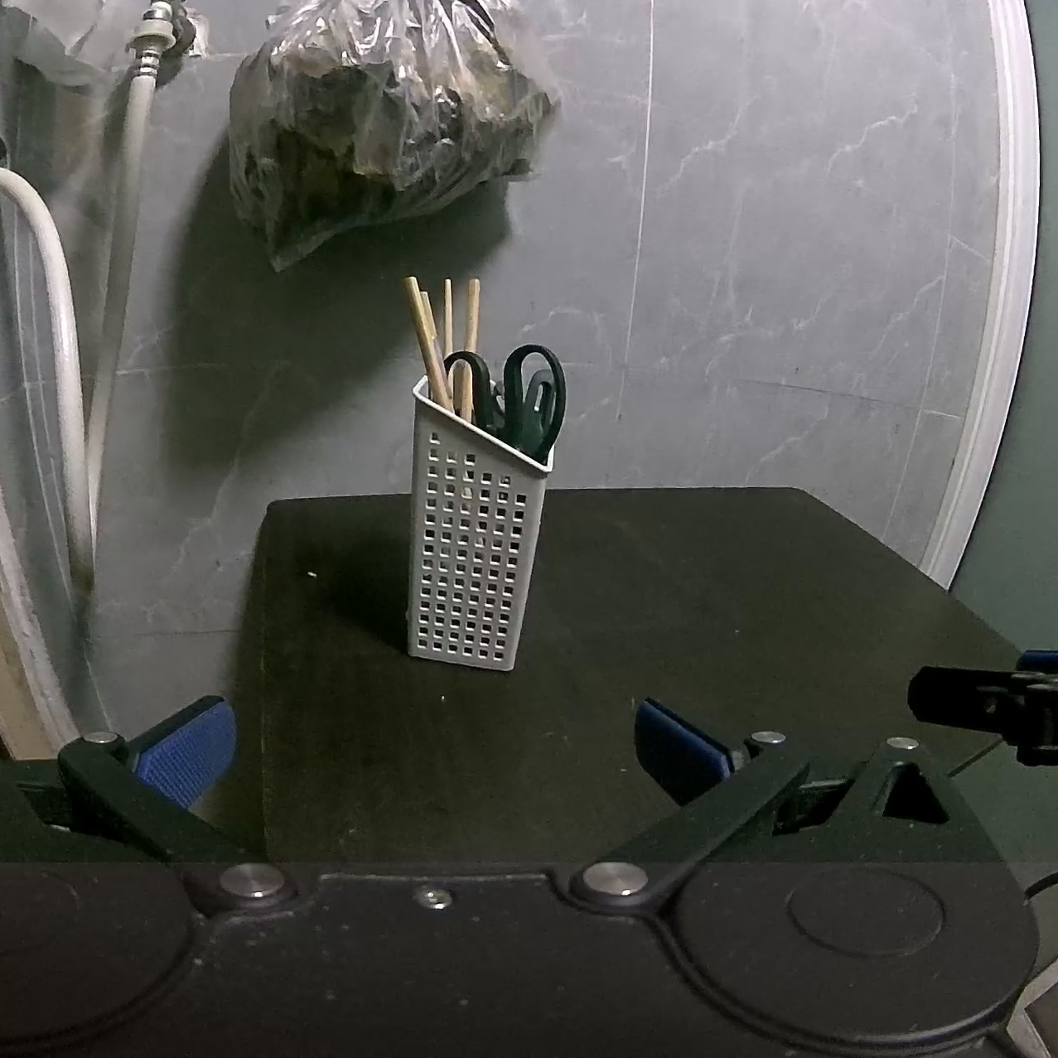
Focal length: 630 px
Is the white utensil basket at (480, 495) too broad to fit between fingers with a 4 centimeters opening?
yes
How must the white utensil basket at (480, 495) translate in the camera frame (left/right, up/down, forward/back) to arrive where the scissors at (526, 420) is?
right 3.1 centimeters, up 4.9 centimeters, forward 3.0 centimeters
